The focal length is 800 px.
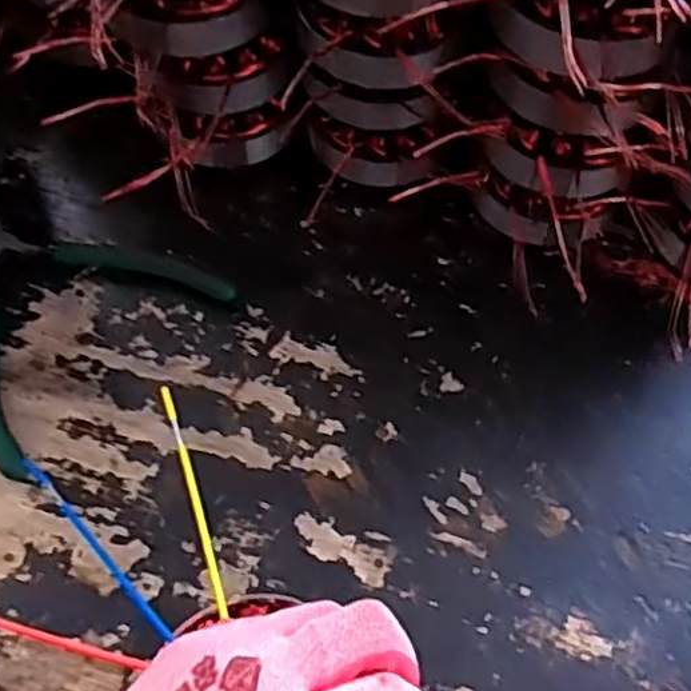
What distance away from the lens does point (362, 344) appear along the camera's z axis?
16.15 inches

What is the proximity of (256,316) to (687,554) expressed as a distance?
238 millimetres

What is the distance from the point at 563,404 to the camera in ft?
1.301

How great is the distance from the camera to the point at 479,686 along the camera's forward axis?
1.100 feet

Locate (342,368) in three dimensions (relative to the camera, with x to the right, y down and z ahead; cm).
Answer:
(-0.1, 1.1, 40.4)

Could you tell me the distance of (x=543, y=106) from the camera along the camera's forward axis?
36.1 centimetres

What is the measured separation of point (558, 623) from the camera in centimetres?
34.8

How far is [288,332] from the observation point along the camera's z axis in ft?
1.360

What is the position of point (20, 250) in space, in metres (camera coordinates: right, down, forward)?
(-0.167, -0.051, 0.424)

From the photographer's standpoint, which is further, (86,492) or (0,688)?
(86,492)

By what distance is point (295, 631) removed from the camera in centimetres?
26.4

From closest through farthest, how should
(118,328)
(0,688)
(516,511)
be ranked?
(0,688) → (516,511) → (118,328)

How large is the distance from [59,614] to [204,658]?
0.367 ft

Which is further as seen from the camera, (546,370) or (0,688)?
(546,370)

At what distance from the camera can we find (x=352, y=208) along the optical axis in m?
0.452

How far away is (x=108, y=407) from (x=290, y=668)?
184 millimetres

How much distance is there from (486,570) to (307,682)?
0.418 ft

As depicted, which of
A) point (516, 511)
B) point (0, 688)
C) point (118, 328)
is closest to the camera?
point (0, 688)

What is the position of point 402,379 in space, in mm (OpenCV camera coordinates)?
(30, 17, 401)

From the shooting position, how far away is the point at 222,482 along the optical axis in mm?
376

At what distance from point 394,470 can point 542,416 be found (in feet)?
0.261

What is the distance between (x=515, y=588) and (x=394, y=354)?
12.6 centimetres

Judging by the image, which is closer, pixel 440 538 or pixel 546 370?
pixel 440 538
